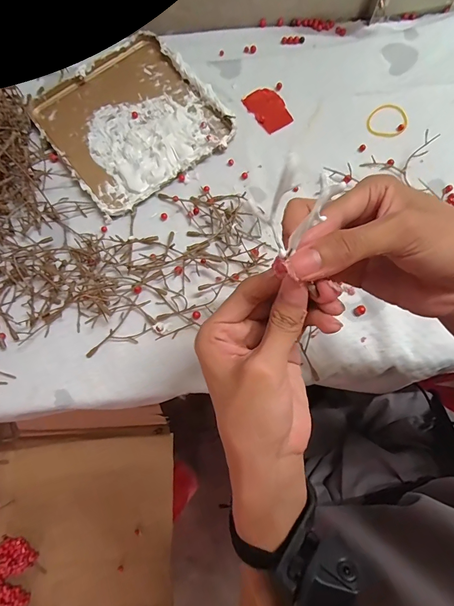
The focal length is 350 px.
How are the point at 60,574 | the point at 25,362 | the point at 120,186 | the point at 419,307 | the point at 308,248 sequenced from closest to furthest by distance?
the point at 308,248
the point at 419,307
the point at 25,362
the point at 120,186
the point at 60,574

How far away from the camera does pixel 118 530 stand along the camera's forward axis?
1.855 feet

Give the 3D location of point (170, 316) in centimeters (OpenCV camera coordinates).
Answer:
(-5.9, 1.4, 36.2)

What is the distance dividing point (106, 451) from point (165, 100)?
0.544m

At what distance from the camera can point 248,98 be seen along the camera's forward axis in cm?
43.2

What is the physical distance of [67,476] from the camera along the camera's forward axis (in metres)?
0.575

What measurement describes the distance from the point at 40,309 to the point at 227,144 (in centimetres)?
27.9

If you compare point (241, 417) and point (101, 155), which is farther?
point (101, 155)

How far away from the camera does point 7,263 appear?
37.0cm

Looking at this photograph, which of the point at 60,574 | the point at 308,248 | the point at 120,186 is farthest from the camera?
the point at 60,574

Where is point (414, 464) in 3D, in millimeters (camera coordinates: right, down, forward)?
(218, 187, 405)

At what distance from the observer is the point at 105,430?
60.1 centimetres

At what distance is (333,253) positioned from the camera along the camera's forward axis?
6.98 inches

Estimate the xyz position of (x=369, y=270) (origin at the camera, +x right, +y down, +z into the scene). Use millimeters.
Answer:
(93, -21, 227)

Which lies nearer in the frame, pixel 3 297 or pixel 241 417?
pixel 241 417

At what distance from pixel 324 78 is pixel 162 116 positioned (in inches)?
8.22

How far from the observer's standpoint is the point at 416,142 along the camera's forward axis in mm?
410

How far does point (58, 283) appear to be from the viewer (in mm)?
363

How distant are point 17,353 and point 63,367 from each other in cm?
5.0

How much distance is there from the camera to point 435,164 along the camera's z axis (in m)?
0.412

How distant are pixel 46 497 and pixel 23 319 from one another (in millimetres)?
374

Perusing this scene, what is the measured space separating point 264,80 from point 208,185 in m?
0.160

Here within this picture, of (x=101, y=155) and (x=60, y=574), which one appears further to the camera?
(x=60, y=574)
